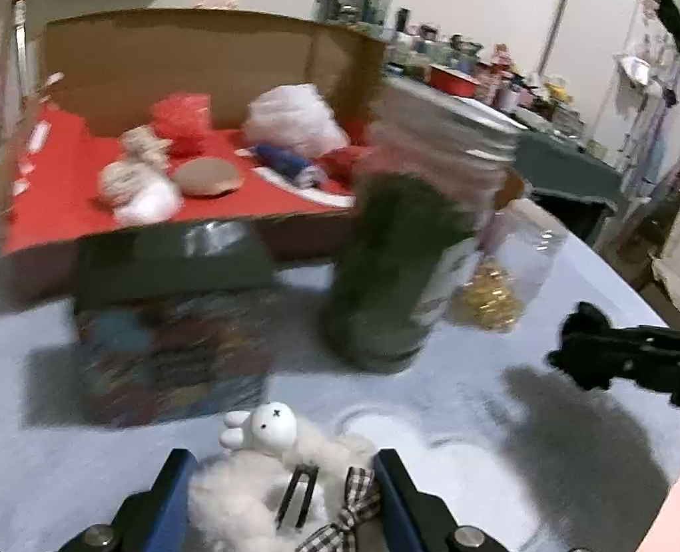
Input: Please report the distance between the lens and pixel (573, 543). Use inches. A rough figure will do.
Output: 5
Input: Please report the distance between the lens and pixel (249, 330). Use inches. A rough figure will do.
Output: 5
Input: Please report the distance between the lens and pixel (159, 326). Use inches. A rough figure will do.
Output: 4
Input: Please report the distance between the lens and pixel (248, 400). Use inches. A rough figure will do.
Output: 6
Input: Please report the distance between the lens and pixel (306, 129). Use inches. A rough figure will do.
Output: 14
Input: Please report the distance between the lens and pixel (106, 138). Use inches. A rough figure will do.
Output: 14
